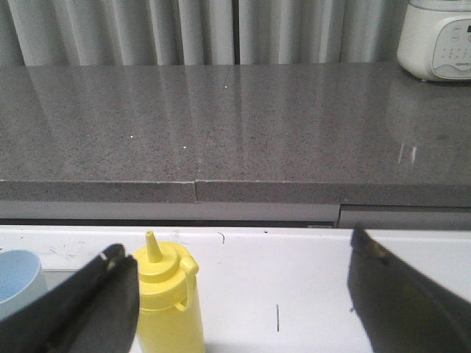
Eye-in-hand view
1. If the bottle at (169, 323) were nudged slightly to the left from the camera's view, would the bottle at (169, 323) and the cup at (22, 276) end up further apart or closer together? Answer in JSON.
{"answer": "closer together"}
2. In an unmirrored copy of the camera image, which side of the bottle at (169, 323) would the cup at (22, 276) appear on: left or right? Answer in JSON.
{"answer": "left"}
